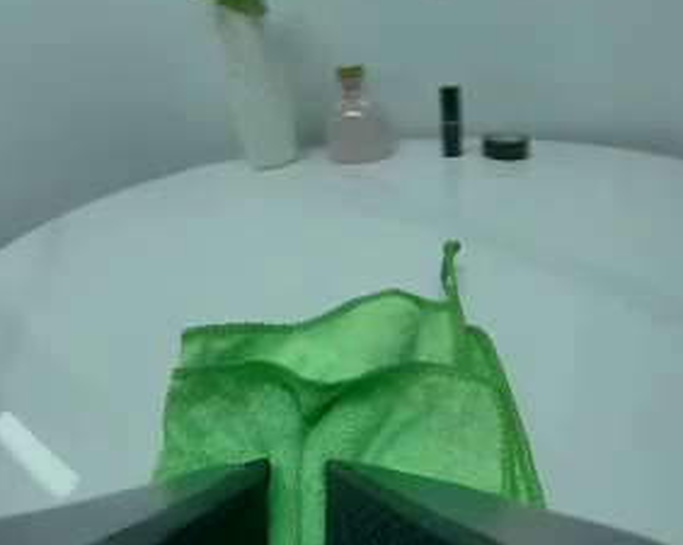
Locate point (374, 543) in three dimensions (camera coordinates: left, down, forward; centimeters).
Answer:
(-0.9, 6.7, 7.8)

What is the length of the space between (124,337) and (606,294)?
0.896 ft

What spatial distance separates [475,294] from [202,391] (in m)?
0.14

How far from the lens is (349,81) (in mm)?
380

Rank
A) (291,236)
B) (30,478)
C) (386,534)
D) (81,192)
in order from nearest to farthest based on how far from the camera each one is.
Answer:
(386,534) < (30,478) < (291,236) < (81,192)

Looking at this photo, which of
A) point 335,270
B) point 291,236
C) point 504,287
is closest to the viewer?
point 504,287

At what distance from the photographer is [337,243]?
0.837 ft

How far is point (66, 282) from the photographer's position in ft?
0.87

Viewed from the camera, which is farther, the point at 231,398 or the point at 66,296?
the point at 66,296

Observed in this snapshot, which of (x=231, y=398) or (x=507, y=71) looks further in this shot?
(x=507, y=71)

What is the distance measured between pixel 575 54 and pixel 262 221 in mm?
400

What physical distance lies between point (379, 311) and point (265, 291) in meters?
0.09

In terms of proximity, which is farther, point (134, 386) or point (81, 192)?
point (81, 192)

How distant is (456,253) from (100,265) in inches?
11.35

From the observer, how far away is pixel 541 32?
35.9 centimetres

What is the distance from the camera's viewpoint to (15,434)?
0.13m

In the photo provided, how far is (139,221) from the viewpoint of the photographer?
1.179 feet

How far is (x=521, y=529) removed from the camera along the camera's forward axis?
0.06 meters

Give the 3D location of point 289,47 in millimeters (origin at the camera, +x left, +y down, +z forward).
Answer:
(68, -320, 471)

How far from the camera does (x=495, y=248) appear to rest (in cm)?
22.6

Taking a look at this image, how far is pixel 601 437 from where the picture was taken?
113 millimetres

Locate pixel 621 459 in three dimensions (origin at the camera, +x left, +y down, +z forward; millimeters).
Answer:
(-100, 63, 104)

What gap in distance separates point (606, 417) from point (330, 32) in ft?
1.66
